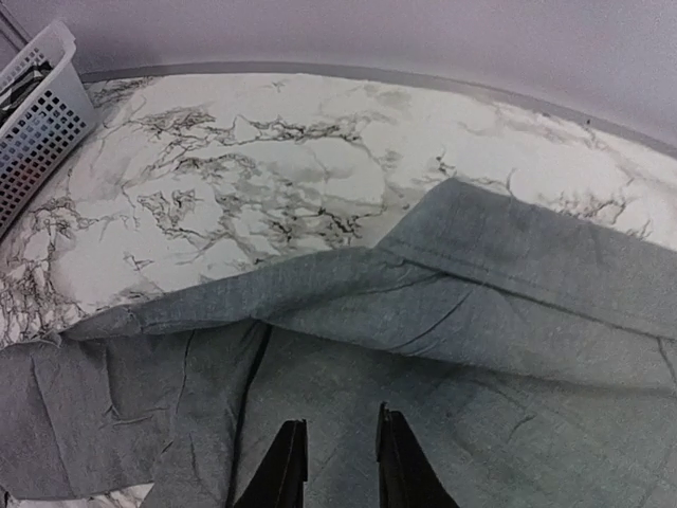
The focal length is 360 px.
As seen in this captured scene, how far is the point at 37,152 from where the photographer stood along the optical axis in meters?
0.310

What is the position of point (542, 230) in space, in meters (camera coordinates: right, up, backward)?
(0.098, 0.010, -0.148)

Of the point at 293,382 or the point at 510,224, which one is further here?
the point at 293,382

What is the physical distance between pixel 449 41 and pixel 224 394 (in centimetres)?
30.7

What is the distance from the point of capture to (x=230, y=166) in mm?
285

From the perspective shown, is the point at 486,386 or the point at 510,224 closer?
the point at 510,224

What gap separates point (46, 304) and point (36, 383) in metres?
0.078

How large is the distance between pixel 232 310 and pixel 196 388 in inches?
3.38

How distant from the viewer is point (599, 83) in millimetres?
214

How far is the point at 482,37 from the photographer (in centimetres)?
23.4

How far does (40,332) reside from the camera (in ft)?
0.877

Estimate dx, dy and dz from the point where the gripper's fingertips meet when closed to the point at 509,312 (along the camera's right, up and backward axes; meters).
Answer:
(0.077, 0.025, -0.051)

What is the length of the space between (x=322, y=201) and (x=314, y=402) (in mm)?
134

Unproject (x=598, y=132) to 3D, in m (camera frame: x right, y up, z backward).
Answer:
(0.217, 0.096, -0.229)

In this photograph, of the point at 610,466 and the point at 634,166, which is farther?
the point at 634,166

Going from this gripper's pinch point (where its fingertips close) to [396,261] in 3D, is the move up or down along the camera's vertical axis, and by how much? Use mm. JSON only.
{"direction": "up", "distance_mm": 47}

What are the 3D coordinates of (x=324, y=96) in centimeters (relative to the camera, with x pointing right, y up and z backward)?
(-0.5, 13.3, -29.5)

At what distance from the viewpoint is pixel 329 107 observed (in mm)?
289

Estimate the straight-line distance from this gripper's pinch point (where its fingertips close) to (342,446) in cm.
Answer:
11.1

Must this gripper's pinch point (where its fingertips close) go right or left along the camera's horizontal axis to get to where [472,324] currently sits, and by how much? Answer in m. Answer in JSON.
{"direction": "right", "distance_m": 0.061}

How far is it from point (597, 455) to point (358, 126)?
0.284 meters

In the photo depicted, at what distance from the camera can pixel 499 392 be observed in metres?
0.180

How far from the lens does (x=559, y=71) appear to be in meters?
0.227

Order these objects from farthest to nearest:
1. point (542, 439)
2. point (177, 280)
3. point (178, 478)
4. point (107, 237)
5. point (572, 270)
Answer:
point (107, 237)
point (177, 280)
point (178, 478)
point (542, 439)
point (572, 270)

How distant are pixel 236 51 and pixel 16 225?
34.8cm

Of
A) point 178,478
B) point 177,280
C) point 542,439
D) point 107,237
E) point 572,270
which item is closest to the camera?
point 572,270

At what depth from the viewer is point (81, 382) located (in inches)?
9.32
